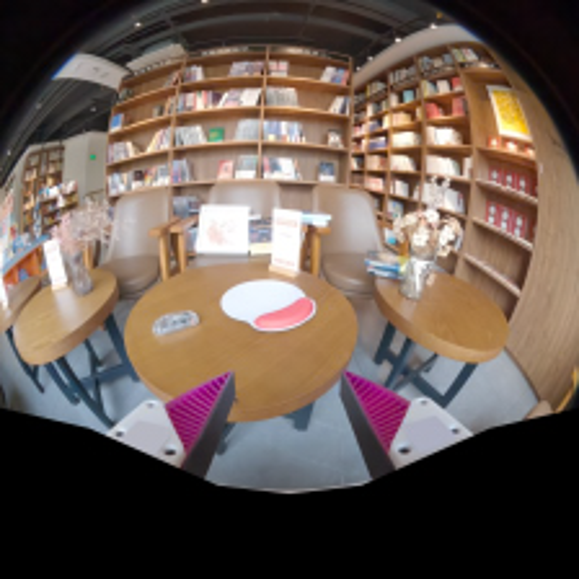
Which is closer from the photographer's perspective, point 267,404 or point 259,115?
point 267,404

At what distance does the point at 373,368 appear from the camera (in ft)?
3.688

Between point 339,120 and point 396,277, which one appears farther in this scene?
point 339,120

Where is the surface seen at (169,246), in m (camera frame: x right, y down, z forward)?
(-0.658, -0.228, 1.099)

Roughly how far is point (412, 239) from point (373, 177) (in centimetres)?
366.8

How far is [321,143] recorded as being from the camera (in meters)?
2.098

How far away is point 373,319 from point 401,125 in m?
2.651

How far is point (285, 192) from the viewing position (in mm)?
2342

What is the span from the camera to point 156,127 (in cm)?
161.9

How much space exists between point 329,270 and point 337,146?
161.5cm

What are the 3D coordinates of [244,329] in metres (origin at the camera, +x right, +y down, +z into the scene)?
(-0.104, 0.094, 0.506)

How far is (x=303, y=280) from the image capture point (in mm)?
752

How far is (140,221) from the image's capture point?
1.163 m

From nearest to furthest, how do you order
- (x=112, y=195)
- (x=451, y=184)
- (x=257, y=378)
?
(x=257, y=378) < (x=112, y=195) < (x=451, y=184)

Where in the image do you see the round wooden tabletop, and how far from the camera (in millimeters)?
[277, 357], 435 millimeters

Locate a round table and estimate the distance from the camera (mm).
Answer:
(233, 363), 413 mm

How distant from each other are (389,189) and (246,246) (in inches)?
108.09

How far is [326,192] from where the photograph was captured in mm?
1347

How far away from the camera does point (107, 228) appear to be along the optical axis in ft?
1.752
